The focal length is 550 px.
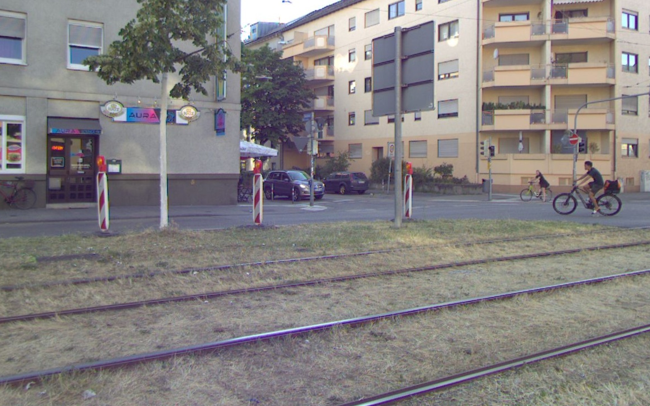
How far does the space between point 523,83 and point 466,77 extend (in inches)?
148

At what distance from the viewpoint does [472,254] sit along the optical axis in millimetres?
8735

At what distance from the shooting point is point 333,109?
5149 cm

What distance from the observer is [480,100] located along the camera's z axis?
3717cm

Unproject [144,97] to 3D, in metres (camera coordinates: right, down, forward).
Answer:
(-6.70, -3.75, 19.66)

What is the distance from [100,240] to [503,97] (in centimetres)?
3440

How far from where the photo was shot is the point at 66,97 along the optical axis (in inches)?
715

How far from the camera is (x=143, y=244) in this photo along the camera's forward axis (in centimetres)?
857

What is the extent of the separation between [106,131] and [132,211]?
405cm

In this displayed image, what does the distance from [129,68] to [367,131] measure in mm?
39976

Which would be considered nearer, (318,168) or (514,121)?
(514,121)

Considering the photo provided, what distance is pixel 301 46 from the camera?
52261mm

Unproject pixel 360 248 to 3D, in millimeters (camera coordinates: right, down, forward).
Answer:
(535, 683, 8827)

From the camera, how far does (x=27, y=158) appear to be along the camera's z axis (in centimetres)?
1759

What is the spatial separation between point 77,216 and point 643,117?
38.4 metres

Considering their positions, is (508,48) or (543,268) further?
(508,48)

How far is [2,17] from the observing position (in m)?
16.9

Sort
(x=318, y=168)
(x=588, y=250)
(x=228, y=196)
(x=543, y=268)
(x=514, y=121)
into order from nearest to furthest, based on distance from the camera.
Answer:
(x=543, y=268), (x=588, y=250), (x=228, y=196), (x=514, y=121), (x=318, y=168)

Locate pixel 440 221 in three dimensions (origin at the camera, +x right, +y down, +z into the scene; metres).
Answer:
(2.56, 0.39, 12.59)

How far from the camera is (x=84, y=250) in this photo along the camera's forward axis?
795 cm

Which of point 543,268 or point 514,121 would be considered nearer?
point 543,268

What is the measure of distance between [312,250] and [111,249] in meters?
3.06

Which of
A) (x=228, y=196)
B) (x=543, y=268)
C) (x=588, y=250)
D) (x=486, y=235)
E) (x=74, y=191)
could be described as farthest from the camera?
(x=228, y=196)
